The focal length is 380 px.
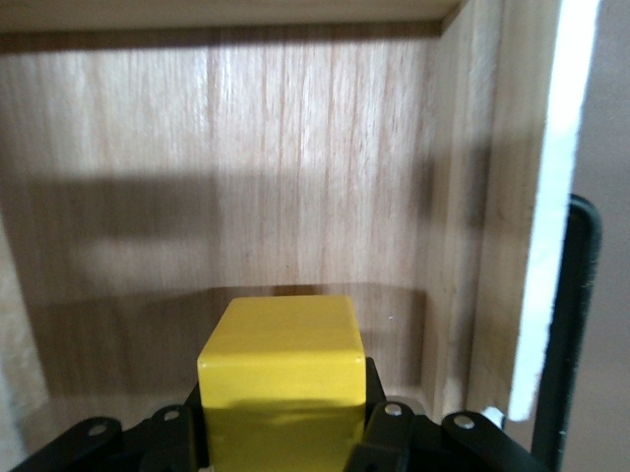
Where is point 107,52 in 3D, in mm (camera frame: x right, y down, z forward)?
(-86, -76, 154)

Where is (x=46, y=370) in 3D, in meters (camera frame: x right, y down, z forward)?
(-0.135, 0.066, 0.187)

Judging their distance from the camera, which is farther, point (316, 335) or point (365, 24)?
point (365, 24)

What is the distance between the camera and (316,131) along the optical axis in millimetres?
162

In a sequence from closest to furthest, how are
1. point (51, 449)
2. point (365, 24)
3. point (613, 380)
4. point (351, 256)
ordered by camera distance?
point (51, 449) < point (365, 24) < point (351, 256) < point (613, 380)

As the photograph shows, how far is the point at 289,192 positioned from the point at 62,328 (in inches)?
5.08

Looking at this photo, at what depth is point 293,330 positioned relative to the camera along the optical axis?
12.8 centimetres

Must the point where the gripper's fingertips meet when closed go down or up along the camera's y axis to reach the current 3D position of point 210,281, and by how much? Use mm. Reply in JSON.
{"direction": "up", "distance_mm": 39}

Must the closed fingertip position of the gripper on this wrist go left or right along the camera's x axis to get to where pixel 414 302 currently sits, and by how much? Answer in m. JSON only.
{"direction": "right", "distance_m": 0.057}

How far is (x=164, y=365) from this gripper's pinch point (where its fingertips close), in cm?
6.8

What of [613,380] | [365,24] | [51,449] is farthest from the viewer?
[613,380]

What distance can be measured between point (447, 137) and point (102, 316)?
0.574 feet

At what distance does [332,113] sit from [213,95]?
50 millimetres

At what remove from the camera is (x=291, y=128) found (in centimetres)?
16.2

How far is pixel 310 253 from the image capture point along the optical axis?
17.4cm

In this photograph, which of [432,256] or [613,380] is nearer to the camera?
[432,256]

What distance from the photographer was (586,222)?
13.6 cm

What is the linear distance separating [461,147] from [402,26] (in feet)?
0.190

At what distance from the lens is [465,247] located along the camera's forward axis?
142 mm

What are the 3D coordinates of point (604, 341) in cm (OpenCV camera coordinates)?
(23.4, 8.5, 30.7)

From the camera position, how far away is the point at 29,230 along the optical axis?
0.171 metres

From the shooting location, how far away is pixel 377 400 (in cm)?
12.3

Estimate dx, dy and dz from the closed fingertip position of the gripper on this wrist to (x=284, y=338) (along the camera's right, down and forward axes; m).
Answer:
(0.000, -0.027, -0.041)

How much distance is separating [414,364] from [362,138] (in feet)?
0.368

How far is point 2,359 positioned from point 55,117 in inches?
3.88

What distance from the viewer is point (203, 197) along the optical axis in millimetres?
168

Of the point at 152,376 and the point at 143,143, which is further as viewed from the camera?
the point at 152,376
